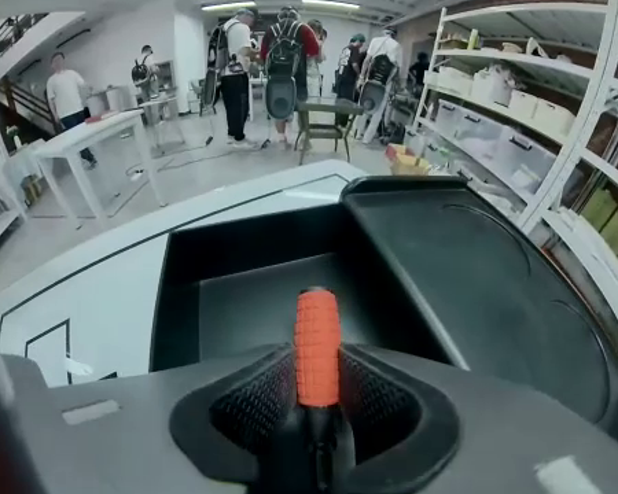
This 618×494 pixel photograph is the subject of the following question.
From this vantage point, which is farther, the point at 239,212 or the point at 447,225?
the point at 239,212

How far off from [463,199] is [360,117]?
137.09 inches

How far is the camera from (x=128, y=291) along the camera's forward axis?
0.163 meters

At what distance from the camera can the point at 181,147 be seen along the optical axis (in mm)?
2525

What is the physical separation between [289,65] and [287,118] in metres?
0.593

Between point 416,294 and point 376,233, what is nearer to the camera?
point 416,294

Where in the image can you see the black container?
(183, 297)

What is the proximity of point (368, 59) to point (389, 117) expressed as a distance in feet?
4.476

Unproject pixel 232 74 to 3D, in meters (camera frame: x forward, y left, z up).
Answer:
(1.992, 0.948, 2.085)

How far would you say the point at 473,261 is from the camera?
103 millimetres

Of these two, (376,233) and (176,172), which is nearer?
(376,233)

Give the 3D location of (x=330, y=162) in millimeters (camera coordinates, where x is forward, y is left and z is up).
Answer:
(353, -38, 152)

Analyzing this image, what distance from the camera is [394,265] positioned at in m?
0.104

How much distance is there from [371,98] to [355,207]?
320.3 centimetres

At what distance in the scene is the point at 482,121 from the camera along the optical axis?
46.73 inches

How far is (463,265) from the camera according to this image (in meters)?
0.101

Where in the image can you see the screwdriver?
(317, 343)

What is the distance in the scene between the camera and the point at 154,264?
0.606ft

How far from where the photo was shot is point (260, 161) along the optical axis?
2279 mm
